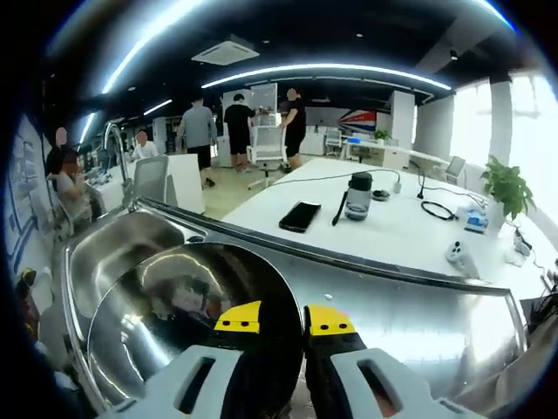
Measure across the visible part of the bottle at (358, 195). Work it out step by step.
Real size ≈ 14.2 cm
Edge pixels: (349, 219), (368, 172)
Apparent size = √((368 - 349)² + (219 - 172)²) = 51 px
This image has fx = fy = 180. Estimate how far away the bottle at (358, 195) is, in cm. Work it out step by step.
Distance = focal length · real size / apparent size = 180 · 14.2 / 51 = 50.1 cm
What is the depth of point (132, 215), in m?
0.473
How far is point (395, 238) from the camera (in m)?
0.421
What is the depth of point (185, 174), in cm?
176.2
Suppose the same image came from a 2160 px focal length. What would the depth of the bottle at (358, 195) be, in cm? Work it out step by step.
Distance = focal length · real size / apparent size = 2160 · 14.2 / 51 = 601.4 cm
